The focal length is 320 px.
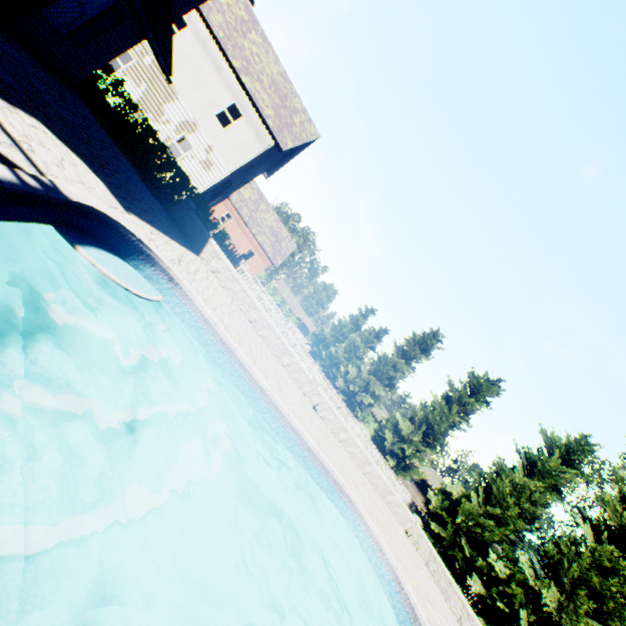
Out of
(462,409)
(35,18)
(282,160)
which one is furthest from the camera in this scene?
(282,160)

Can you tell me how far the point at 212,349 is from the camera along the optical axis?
8.32 metres

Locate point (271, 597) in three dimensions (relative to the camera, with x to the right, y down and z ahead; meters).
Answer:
(-0.98, 6.80, 7.65)

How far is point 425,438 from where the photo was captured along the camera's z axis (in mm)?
24358

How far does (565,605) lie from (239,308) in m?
18.5

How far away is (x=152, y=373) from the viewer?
6.66 m

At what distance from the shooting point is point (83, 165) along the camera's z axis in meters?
6.39

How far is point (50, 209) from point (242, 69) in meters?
19.1

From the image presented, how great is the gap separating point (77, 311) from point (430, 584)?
1684cm

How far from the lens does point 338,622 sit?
9321 mm

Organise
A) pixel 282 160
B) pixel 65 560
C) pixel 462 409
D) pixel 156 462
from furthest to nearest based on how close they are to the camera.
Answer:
1. pixel 282 160
2. pixel 462 409
3. pixel 156 462
4. pixel 65 560

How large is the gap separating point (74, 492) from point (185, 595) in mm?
2755

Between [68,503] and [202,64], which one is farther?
[202,64]

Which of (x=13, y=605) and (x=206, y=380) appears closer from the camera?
(x=13, y=605)

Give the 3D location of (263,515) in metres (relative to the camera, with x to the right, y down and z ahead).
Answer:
(-1.52, 6.24, 9.86)

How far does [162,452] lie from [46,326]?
367 centimetres

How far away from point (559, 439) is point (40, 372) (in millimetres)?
24829

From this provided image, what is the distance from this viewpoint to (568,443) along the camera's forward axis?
19.7 m

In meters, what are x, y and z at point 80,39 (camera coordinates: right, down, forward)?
(-6.57, -7.73, 9.06)

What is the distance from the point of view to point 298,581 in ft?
30.4

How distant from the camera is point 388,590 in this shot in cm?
933

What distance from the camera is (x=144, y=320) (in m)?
6.91
